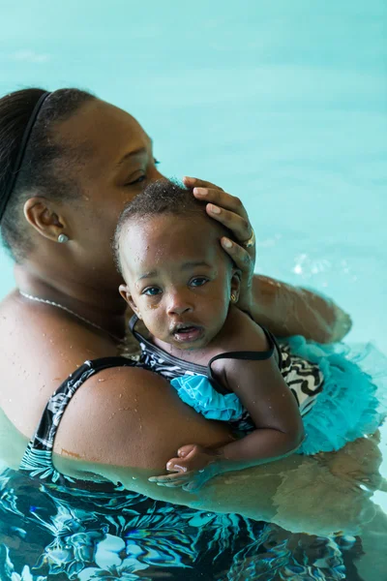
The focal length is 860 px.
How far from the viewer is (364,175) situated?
5.25 meters

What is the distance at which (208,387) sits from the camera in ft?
6.82

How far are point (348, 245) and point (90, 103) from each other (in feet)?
7.83

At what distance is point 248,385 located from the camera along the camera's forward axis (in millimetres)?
2049

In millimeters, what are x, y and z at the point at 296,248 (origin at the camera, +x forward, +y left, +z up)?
(4629, -553, 226)

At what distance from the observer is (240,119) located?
604 cm

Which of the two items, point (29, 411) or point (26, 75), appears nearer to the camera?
point (29, 411)

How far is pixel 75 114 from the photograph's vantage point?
245cm

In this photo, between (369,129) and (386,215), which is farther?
(369,129)

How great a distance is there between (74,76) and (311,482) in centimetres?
501

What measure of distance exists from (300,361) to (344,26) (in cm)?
521

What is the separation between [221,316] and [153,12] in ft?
19.5

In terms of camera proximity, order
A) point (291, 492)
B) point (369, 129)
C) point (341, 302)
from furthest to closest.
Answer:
point (369, 129)
point (341, 302)
point (291, 492)

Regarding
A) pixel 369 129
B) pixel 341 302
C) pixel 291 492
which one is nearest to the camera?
pixel 291 492

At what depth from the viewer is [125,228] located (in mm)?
2113

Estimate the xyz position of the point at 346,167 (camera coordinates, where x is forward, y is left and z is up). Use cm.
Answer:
(533, -95, 76)

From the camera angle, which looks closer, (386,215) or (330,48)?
(386,215)

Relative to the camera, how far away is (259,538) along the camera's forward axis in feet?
6.76

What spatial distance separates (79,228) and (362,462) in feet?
3.35

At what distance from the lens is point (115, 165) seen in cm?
244

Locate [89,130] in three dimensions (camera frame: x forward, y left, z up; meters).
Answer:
(2.43, 0.29, 0.45)

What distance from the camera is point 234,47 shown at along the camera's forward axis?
272 inches

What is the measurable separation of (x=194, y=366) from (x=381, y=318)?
2.28 meters
